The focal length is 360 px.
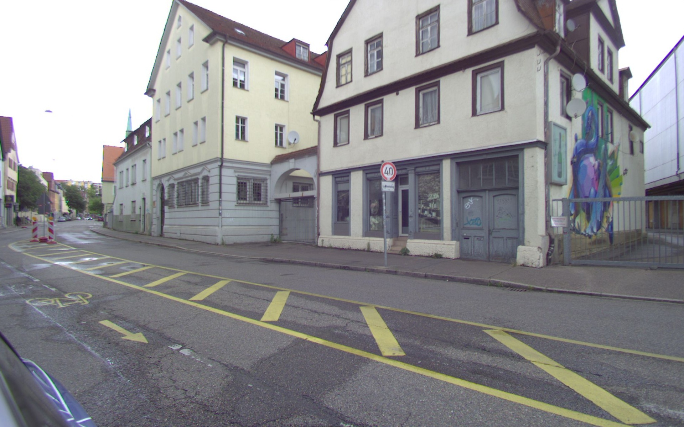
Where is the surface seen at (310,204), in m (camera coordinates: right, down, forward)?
(-1.75, -0.51, 23.27)

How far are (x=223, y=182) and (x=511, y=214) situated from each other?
14.2m

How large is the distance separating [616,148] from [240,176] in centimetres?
1864

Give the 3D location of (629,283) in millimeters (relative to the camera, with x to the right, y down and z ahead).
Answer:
(6614, 1556, 8037)

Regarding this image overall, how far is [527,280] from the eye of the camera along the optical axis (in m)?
8.64

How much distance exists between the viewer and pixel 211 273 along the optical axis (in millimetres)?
9723

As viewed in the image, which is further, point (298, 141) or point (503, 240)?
point (298, 141)

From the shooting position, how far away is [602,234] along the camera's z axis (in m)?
14.4

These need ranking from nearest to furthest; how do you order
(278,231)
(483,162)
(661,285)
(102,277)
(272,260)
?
(661,285), (102,277), (483,162), (272,260), (278,231)

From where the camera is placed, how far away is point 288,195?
64.9 feet

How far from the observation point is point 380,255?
550 inches

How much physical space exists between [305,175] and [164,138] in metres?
11.0

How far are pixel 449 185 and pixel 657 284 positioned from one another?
20.2 ft

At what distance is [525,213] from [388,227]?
523cm

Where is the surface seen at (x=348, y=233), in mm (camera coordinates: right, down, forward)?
(525, 964, 16195)

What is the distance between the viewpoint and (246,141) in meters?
20.1

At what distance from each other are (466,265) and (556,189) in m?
3.85

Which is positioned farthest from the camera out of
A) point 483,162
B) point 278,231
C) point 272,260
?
point 278,231

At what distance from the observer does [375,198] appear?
15.4m

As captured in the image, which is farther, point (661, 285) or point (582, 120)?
point (582, 120)

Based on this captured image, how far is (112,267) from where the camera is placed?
36.0 feet

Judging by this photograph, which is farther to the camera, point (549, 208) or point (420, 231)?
point (420, 231)

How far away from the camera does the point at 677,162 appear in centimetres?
3153
